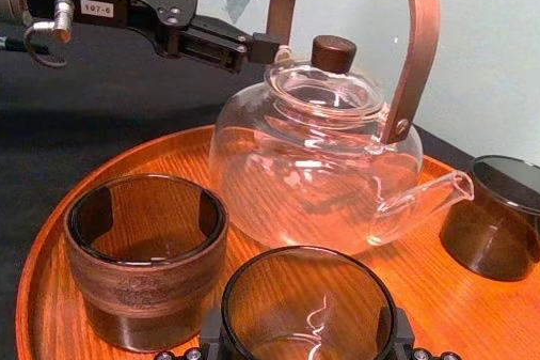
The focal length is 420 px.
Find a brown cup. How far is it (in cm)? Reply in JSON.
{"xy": [145, 234], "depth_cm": 23.2}
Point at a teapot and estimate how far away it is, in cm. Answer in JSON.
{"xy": [316, 159], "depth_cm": 23.4}
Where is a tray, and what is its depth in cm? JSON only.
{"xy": [537, 343], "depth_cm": 23.7}
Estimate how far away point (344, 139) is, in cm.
23.6
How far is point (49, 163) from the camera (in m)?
0.319
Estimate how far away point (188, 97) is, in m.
0.457
